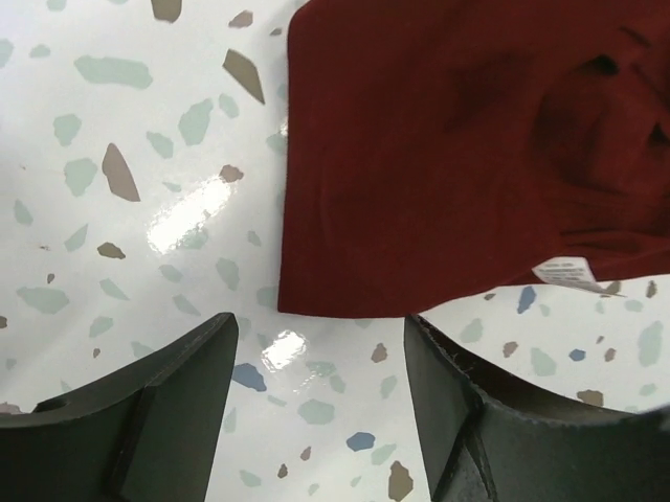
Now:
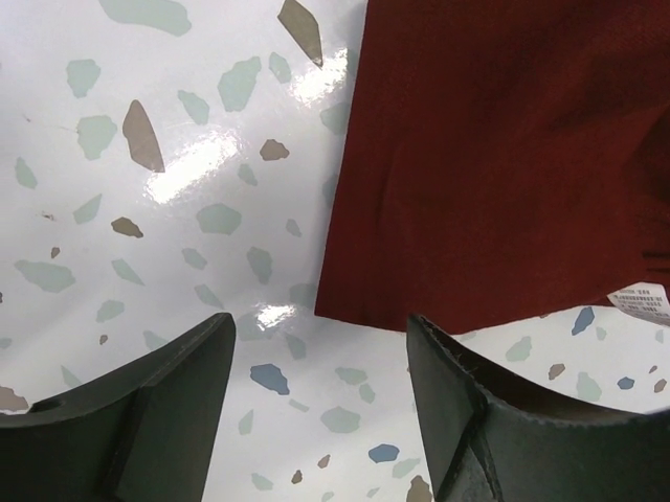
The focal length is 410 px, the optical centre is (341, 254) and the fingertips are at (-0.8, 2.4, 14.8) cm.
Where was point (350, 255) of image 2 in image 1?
[303, 256]
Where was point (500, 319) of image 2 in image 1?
[439, 300]
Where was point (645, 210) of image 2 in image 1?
[555, 193]
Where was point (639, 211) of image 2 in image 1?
[548, 194]
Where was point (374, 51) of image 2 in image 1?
[298, 81]
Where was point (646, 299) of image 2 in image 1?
[569, 271]
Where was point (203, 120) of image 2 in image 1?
[169, 155]
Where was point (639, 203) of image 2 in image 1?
[547, 187]
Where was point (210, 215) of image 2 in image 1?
[182, 234]
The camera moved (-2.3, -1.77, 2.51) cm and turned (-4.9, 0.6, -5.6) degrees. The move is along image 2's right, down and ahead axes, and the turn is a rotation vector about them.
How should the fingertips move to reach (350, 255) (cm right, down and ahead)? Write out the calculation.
Same point in image 1: (303, 256)
Lens distortion: small
With the camera's turn undone = (303, 256) rotated by (4.9, -0.6, 5.6) degrees = (300, 217)
Shift in x = 300 − 350 = -50 px
Pixels from centre = 300 − 341 = -41 px
Depth = (focal length × move right − pixels from centre × move ahead) ÷ shift = (410 × (-2.3) − (-41) × 2.51) ÷ (-50) = (-943 − (-102.91)) ÷ (-50) = -840.09 ÷ (-50) = 16.8 cm
Right of the camera = (x − centre x) × depth ÷ focal length = (350 − 341) × 16.8 ÷ 410 = 0.4 cm
Down from the camera = (y − centre y) × depth ÷ focal length = (255 − 254) × 16.8 ÷ 410 = 0.0 cm
From the fingertips = (right, down, depth) − fingertips = (0.4, 0.0, 16.8) − (-0.8, 2.4, 14.8) = (1.2, -2.4, 2.0) cm
Between the fingers? no
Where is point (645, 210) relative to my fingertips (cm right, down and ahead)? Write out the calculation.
Same point in image 1: (555, 193)
Lens distortion: small
With the camera's turn undone = (555, 193) rotated by (4.9, -0.6, 5.6) degrees = (559, 178)
Shift in x = 559 − 645 = -86 px
Pixels from centre = 559 − 341 = 218 px
Depth = (focal length × move right − pixels from centre × move ahead) ÷ shift = (410 × (-2.3) − 218 × 2.51) ÷ (-86) = (-943 − 547.18) ÷ (-86) = -1490.18 ÷ (-86) = 17.3 cm
Right of the camera ≈ 13.0 cm
Down from the camera ≈ -1.9 cm
From the fingertips = (right, down, depth) − fingertips = (13.0, -1.9, 17.3) − (-0.8, 2.4, 14.8) = (13.8, -4.3, 2.5) cm
Between the fingers? no
